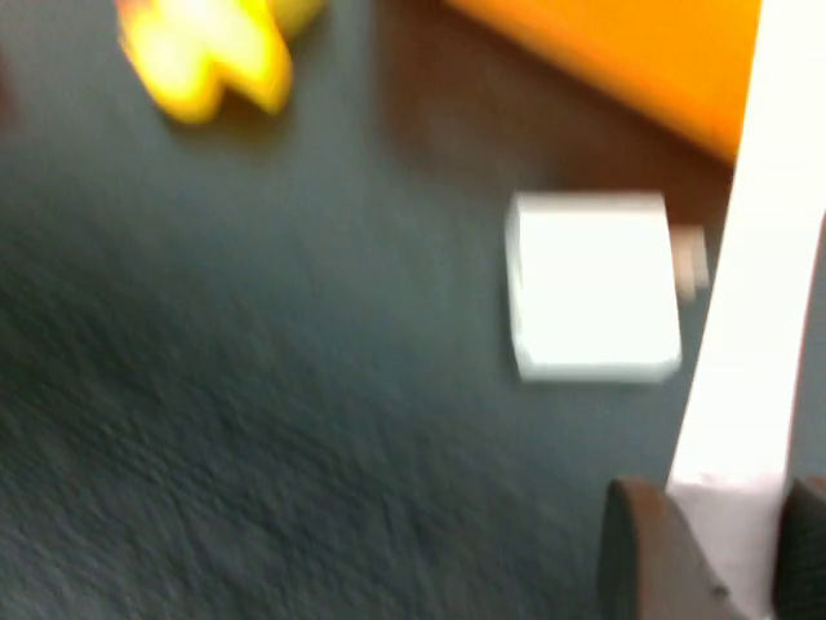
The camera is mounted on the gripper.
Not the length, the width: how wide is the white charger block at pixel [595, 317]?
60 mm wide.

